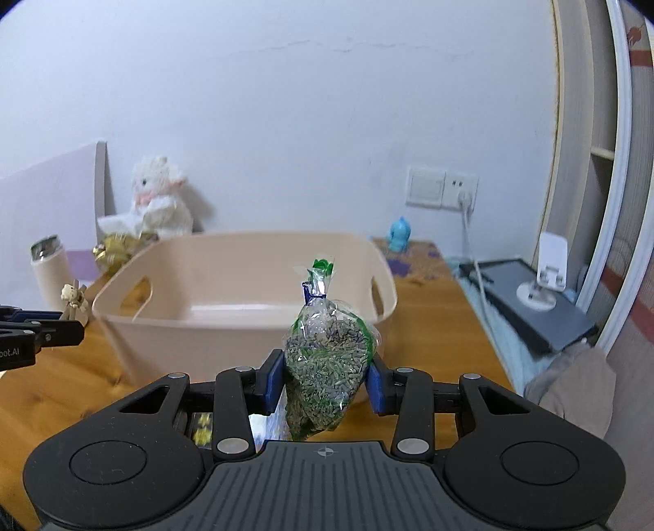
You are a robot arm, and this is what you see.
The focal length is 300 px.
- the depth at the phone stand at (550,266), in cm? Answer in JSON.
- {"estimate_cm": 48}
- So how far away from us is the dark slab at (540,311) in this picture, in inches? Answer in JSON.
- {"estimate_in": 20}
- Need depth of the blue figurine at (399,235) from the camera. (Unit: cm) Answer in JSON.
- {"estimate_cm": 63}
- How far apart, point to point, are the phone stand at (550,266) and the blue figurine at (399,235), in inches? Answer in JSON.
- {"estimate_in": 13}
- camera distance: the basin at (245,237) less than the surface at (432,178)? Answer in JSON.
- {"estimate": true}
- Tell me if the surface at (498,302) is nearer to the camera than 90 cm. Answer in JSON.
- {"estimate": true}
